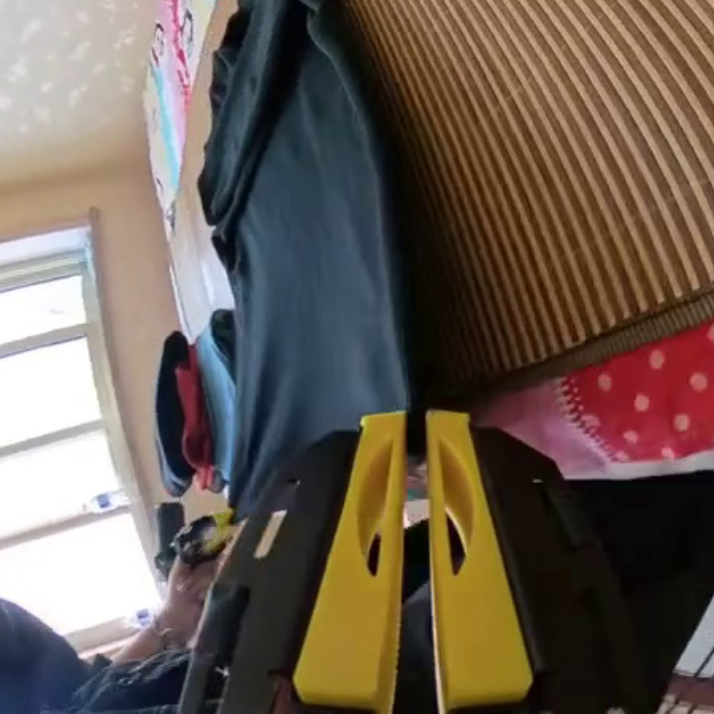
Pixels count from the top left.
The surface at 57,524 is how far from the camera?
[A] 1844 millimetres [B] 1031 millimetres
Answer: A
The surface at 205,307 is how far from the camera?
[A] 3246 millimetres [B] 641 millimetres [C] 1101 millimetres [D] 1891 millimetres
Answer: C
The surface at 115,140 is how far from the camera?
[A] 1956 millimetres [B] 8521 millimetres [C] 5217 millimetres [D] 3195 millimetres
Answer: A
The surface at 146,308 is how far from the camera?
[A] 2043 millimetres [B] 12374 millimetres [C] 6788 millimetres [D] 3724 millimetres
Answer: A
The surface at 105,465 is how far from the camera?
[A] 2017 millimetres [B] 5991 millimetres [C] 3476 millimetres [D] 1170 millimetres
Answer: A
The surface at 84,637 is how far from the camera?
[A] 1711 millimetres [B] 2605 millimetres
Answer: A
